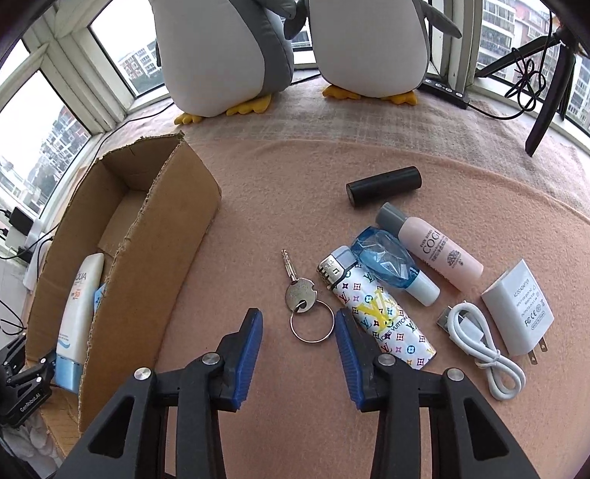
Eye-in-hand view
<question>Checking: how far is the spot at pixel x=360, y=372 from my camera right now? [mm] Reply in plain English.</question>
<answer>The spot at pixel x=360, y=372 sits 70 millimeters from the camera.</answer>
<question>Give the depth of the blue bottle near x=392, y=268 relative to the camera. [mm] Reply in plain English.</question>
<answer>From the viewpoint of this photo, the blue bottle near x=392, y=268 is 113 millimeters away.</answer>
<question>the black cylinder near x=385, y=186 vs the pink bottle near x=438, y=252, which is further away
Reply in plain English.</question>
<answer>Between the black cylinder near x=385, y=186 and the pink bottle near x=438, y=252, the greater distance from the camera belongs to the black cylinder.</answer>
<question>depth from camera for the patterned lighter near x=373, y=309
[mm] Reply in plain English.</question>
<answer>In camera coordinates, the patterned lighter near x=373, y=309 has a depth of 112 millimeters.</answer>
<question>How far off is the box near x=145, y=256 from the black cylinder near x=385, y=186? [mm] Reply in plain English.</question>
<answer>The distance separating the black cylinder near x=385, y=186 and the box near x=145, y=256 is roughly 151 millimeters.</answer>
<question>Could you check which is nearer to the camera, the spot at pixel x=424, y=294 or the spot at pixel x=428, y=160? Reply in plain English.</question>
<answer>Between the spot at pixel x=424, y=294 and the spot at pixel x=428, y=160, the one closer to the camera is the spot at pixel x=424, y=294.</answer>
